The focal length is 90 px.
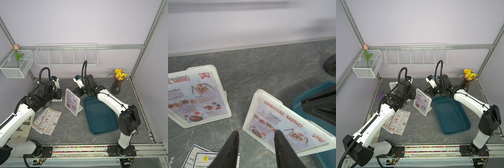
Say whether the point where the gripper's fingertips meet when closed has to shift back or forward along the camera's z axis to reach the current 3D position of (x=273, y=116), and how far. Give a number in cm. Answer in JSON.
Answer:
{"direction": "forward", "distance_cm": 10.5}

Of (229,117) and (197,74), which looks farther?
(229,117)

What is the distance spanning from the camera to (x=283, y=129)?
207 mm

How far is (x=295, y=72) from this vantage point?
479 millimetres

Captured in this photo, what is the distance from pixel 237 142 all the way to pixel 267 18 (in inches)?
20.18

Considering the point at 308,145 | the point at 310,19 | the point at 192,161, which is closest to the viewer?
the point at 308,145

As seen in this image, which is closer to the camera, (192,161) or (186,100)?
(186,100)

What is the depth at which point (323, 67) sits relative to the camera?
50.1cm

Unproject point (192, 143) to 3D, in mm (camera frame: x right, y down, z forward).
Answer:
(-199, 187, 326)

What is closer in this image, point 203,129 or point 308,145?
point 308,145

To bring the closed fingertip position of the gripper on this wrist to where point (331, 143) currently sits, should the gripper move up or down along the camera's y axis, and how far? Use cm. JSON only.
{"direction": "down", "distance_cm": 4.5}

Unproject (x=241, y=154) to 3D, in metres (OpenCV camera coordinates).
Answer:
(-0.036, 0.219, 0.317)

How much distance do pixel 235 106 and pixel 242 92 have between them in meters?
0.064

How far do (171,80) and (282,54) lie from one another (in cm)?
49.7

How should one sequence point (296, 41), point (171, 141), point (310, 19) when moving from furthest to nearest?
1. point (296, 41)
2. point (310, 19)
3. point (171, 141)

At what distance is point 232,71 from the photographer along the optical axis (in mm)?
460

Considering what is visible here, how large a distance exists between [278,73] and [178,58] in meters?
0.500

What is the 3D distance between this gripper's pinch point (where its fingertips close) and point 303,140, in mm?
153

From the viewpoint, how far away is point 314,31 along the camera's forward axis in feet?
1.884

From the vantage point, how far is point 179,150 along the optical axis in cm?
31.6

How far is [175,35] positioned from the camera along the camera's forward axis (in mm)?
429

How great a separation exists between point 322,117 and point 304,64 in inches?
17.31

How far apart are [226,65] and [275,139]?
43.0cm

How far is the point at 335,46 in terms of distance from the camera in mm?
584

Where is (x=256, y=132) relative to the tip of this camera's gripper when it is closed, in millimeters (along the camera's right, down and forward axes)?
(10, 95, 203)

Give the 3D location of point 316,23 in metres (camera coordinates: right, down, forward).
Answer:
(0.378, -0.330, 0.534)

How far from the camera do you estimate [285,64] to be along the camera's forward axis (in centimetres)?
49.7
